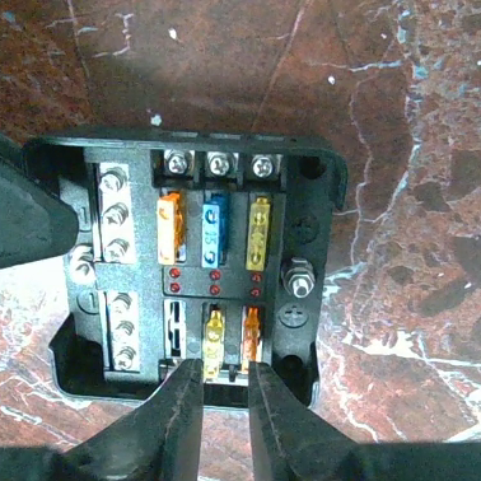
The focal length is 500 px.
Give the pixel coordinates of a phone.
Phone not visible.
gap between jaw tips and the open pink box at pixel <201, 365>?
No open pink box in view.
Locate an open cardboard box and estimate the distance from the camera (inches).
Not in frame.
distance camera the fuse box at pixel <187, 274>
6.0in.
